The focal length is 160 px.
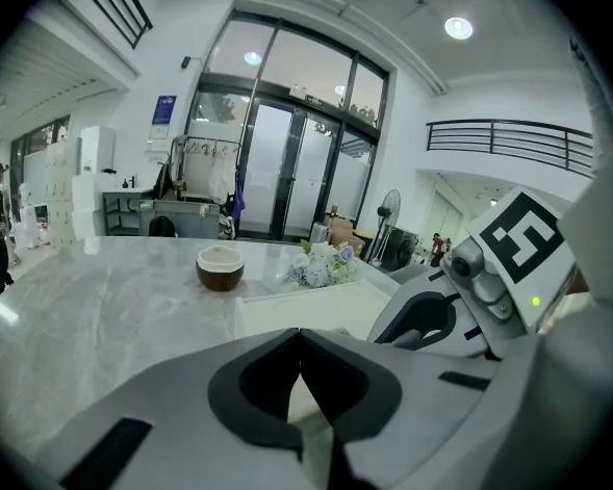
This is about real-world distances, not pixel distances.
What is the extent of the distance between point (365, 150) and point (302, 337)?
374.4 centimetres

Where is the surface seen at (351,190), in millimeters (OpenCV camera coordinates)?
(929, -1124, 3135)

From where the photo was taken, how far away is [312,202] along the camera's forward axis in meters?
2.93

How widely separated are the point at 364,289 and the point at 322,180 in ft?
9.45

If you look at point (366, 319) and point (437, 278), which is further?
point (366, 319)

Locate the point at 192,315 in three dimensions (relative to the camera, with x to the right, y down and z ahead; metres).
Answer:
(-0.189, 0.117, 0.209)

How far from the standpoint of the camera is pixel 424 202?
3.51m

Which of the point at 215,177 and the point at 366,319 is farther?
the point at 215,177

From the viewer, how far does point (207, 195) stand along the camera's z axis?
6.870 feet

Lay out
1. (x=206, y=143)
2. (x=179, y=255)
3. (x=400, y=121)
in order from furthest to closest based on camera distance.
(x=400, y=121) → (x=206, y=143) → (x=179, y=255)

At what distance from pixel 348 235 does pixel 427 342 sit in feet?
8.91

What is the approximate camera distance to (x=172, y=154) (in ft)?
5.18

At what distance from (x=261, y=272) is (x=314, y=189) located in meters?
2.71

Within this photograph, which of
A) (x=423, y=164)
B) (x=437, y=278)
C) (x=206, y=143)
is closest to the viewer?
(x=437, y=278)

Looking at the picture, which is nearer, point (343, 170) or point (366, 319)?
point (366, 319)

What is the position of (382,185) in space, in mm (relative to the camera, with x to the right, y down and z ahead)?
(1534, -1203, 2936)

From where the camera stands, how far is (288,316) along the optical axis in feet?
0.59

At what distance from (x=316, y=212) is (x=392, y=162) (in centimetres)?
192.4

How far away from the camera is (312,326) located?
17.5 centimetres

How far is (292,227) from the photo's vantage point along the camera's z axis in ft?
9.73

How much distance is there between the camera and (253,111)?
2019mm

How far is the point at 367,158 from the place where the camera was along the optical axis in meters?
3.04

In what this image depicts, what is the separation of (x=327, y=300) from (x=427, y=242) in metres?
4.77
